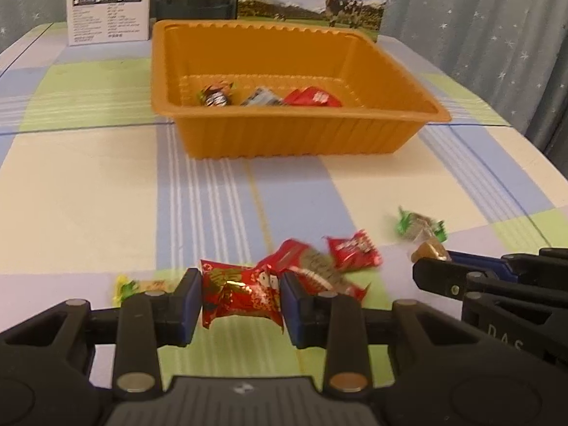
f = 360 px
<question>The red candy at (356, 252): how wide?
(A) 3.4cm
(B) 2.2cm</question>
<answer>(B) 2.2cm</answer>
<question>how far away is the dark snack packet at (316, 272) from the camera in this shot
(A) 8.9cm
(B) 19.0cm</question>
<answer>(B) 19.0cm</answer>
